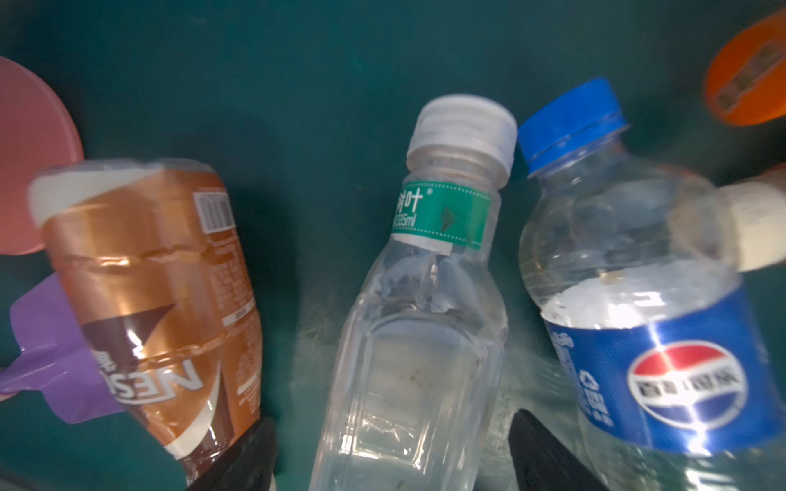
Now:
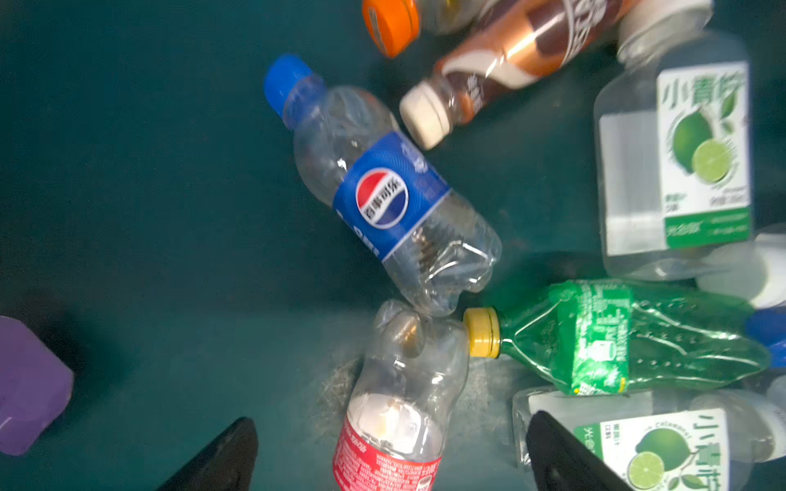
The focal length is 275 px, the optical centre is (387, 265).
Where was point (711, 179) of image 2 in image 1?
out of view
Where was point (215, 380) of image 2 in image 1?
[292, 426]
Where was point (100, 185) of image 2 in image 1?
[234, 144]
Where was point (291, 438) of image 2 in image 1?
out of view
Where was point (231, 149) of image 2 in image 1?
hidden
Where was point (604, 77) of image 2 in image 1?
out of view
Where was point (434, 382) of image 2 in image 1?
out of view
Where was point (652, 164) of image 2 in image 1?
out of view
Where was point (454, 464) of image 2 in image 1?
out of view
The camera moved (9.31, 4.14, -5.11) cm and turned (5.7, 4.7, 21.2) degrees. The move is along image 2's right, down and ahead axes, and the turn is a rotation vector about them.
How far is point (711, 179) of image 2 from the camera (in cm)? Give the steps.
Same point in image 1: out of view, so can't triangulate
Depth ≈ 15.7 cm
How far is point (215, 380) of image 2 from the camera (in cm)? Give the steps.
Same point in image 1: (292, 426)
Lens distortion: small, but non-square pixels can throw off triangulation
Depth ≈ 19.6 cm
